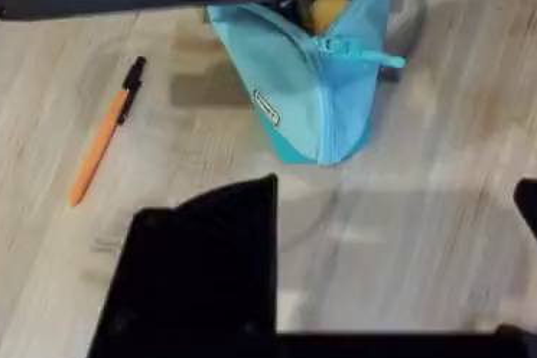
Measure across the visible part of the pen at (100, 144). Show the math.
True size ≈ 14.7 cm
Opposite edges: (70, 205), (144, 58)
Size in the image = sqrt((144 - 70)^2 + (205 - 58)^2) = 165 px
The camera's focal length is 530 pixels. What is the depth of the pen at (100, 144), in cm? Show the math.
Distance = focal length * true size / size in the image = 530 * 14.7 / 165 = 47.2 cm
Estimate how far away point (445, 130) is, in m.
0.434
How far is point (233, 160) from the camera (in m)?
0.455
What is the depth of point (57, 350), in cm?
44.7
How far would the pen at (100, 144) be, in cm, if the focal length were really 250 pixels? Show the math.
Distance = focal length * true size / size in the image = 250 * 14.7 / 165 = 22.3 cm
